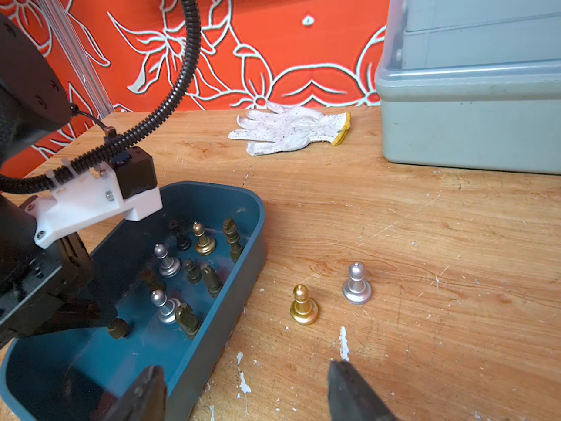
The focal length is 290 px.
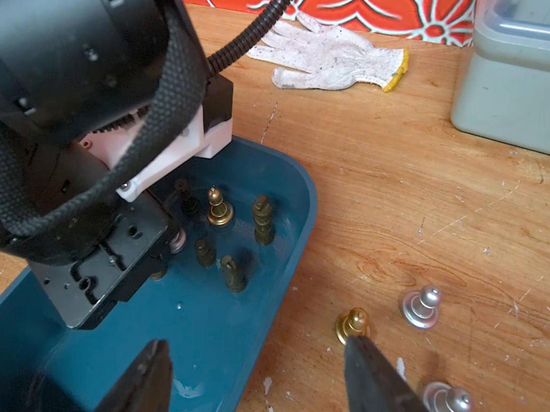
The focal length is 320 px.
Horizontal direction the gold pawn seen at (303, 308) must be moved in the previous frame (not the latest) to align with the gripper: left.
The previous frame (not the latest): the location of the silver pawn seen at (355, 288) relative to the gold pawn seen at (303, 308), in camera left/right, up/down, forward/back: 0.048 m right, 0.016 m up and 0.004 m forward
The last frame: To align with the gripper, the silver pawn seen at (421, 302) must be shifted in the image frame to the left.
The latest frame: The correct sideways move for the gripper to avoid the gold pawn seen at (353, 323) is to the left.
